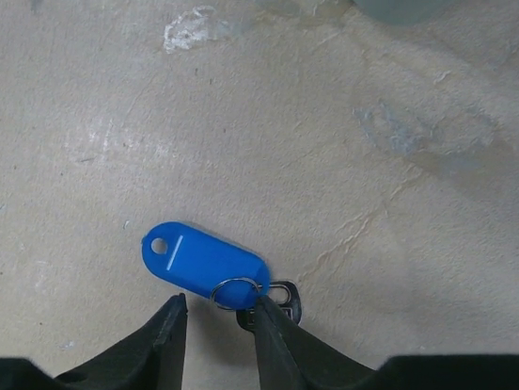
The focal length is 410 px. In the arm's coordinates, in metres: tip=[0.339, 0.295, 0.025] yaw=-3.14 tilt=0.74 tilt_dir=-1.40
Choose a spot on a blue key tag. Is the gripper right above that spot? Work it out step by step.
Blue key tag: at (192, 259)
Where the gripper would land: (221, 297)
Offset right in the image ~ -0.011 m
Offset up in the image ~ 0.015 m
Image right, in the arm's axes = (cos(yaw), sin(yaw)) = (cos(-3.14), sin(-3.14)) = (-1.000, -0.002)
Image up, in the arm's axes = (-sin(yaw), cos(yaw)) = (0.002, -1.000)
Move = offset right * image right + offset up * image up = -0.011 * (-1.000, -0.002) + 0.015 * (0.002, -1.000) = (0.011, -0.015) m
Goal = tip + move = (0.339, 0.295) + (0.011, -0.015) = (0.350, 0.280) m
Distance to move = sqrt(0.011**2 + (-0.015)**2) = 0.019 m
Lined up (within 0.02 m)? 0.019 < 0.02, so yes
